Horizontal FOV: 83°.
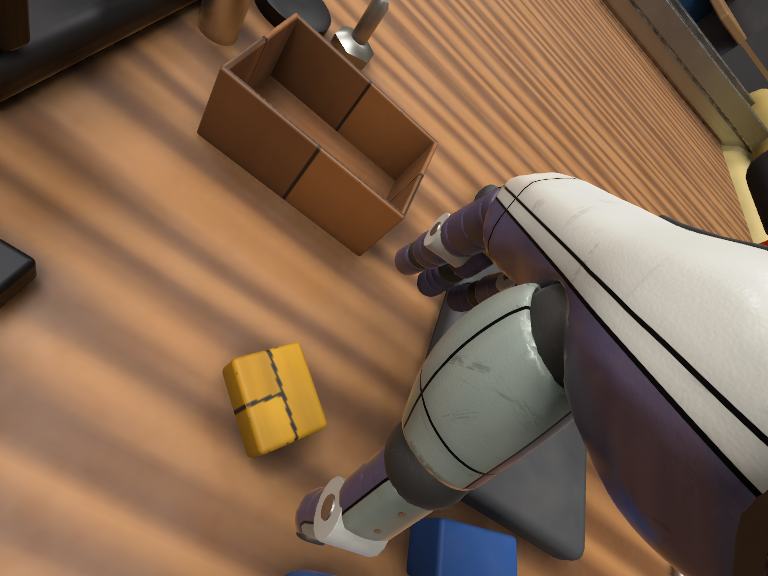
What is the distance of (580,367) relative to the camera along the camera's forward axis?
6.8 centimetres

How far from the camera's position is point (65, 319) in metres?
0.20

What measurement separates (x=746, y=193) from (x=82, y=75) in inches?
63.28

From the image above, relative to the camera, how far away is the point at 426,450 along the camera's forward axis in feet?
0.30

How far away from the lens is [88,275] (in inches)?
8.47

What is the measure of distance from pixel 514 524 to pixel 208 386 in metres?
0.21

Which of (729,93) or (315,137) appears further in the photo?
(729,93)

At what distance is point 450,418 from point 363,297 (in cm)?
22.6

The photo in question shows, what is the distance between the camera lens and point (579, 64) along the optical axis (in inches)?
34.16

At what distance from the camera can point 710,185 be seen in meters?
1.11

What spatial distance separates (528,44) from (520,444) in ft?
2.70

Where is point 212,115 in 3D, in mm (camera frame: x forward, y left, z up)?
(269, 107, 108)

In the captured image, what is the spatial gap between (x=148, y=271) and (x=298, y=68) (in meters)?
0.20

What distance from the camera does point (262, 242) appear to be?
28.0cm

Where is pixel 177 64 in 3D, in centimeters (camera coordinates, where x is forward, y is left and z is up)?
(29.8, 14.3, 15.5)

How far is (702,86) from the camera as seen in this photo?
1295 mm

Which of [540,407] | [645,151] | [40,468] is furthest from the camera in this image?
[645,151]

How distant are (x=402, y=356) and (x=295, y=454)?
0.10 metres

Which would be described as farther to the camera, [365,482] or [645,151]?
[645,151]

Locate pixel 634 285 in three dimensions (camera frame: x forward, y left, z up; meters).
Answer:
(0.065, -0.038, 0.000)

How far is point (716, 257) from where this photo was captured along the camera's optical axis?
61mm

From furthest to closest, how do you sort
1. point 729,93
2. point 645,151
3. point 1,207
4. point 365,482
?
point 729,93, point 645,151, point 1,207, point 365,482

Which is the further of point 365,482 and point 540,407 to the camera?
point 365,482
